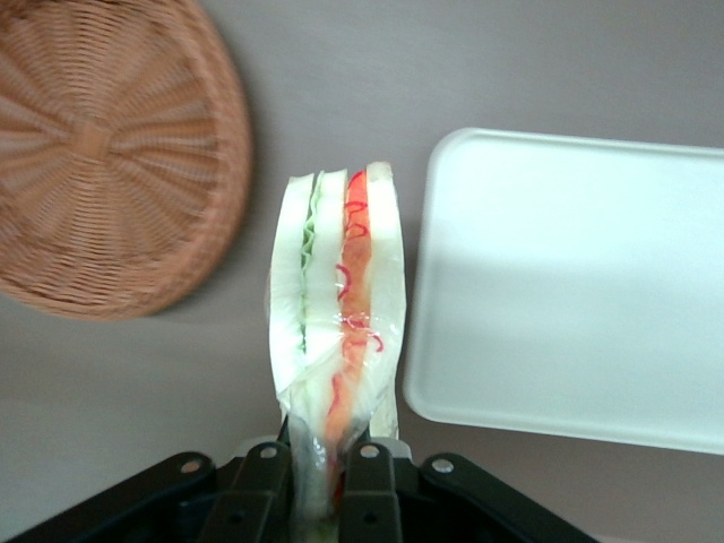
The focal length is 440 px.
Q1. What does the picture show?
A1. A black gripper holds a wrapped sandwich above a grey surface, with a round wicker item on the left and a white tray on the right.

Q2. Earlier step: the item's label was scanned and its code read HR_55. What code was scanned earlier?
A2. HR_55

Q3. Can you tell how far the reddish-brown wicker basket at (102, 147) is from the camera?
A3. It's roughly 37.2 centimetres from the lens.

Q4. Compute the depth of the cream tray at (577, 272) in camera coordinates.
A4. I'd estimate 38.0 centimetres.

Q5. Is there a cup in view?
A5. No, there is no cup in view.

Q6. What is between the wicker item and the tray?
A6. The wrapped sandwich is between them.

